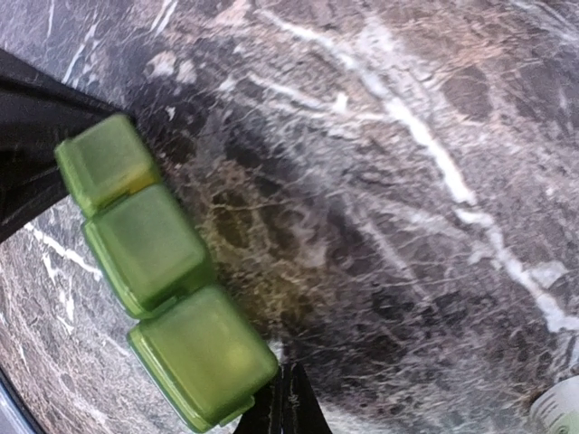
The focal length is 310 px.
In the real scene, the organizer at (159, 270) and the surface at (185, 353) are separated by 0.8 inches, point to point.
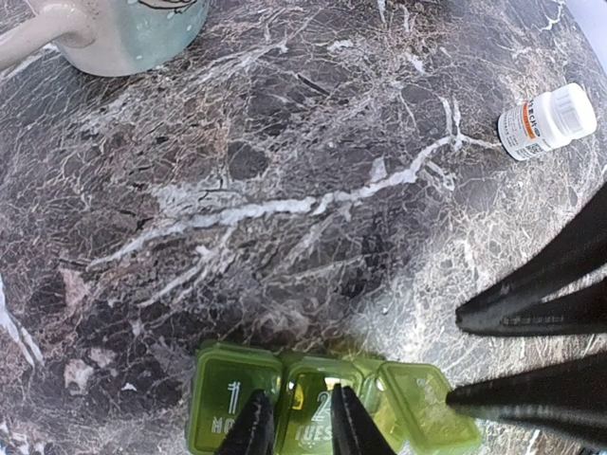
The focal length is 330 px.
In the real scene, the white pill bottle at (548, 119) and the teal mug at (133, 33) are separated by 7.8 inches, point to point.
